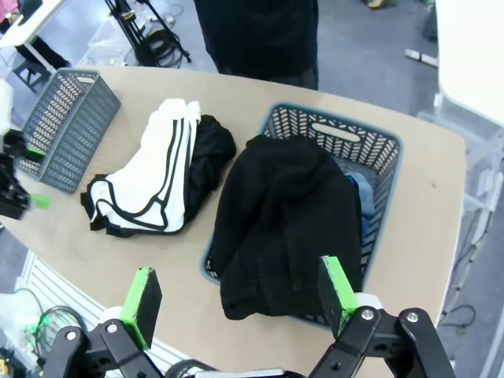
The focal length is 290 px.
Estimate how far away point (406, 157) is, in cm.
51.1
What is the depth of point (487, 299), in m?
1.077
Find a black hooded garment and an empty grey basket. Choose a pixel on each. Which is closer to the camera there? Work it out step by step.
Black hooded garment: pixel (284, 213), depth ≈ 34.9 cm
Empty grey basket: pixel (67, 126), depth ≈ 53.8 cm
Compare the depths: 34.9 < 53.8
Answer: black hooded garment
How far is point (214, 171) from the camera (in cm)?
52.5
